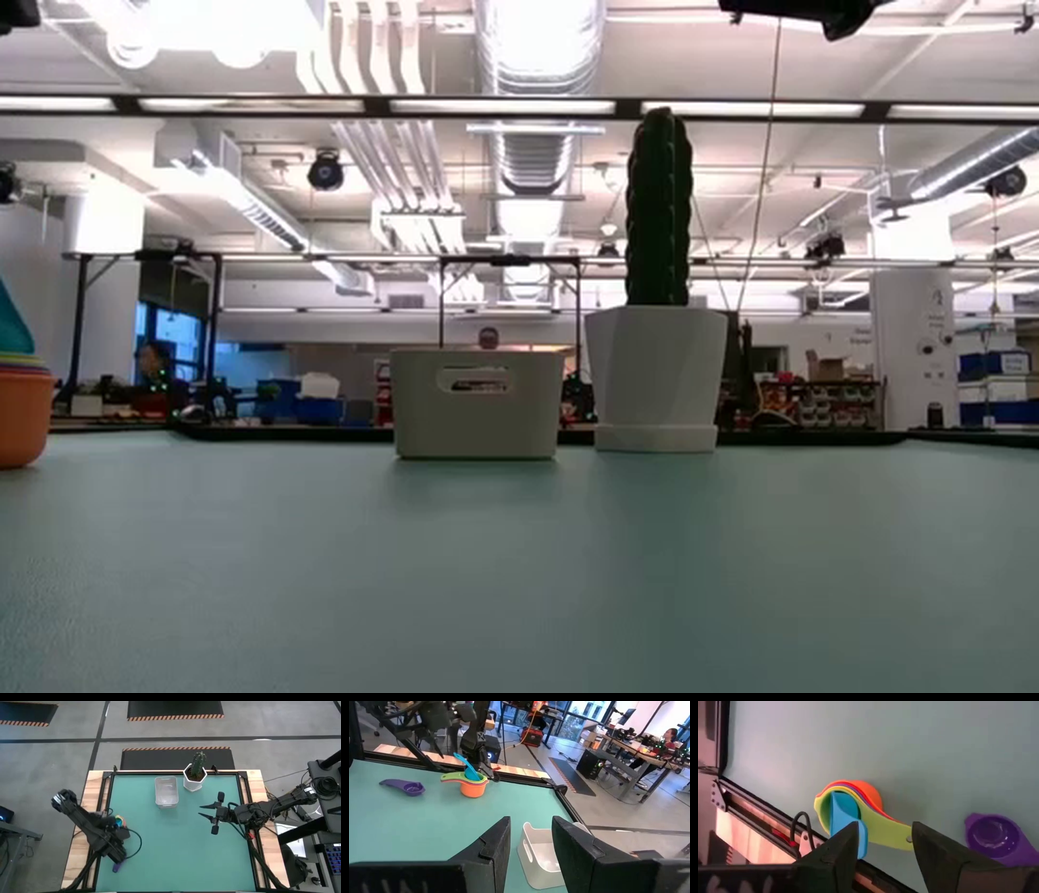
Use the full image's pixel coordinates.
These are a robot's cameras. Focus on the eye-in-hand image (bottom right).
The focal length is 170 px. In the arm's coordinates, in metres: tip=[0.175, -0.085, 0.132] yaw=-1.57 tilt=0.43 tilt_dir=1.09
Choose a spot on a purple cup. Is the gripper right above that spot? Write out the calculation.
Purple cup: pixel (995, 835)
Where the gripper would land: (916, 798)
Error right in the image ~ 0.091 m
Error up in the image ~ -0.035 m
Image right, in the arm's axes = (cos(yaw), sin(yaw)) = (cos(-1.57), sin(-1.57)) = (0.001, -1.000)
Image up, in the arm's axes = (-sin(yaw), cos(yaw)) = (1.000, 0.001)
Move = error right * image right + error up * image up = 0.091 * (0.001, -1.000) + (-0.035) * (1.000, 0.001) = (-0.035, -0.091) m
New position = tip + move = (0.175, -0.085) + (-0.035, -0.091) = (0.140, -0.176) m
Distance to move = sqrt((-0.035)**2 + (-0.091)**2) = 0.097 m
Lined up (within 0.02 m)? 0.097 >= 0.02, so no
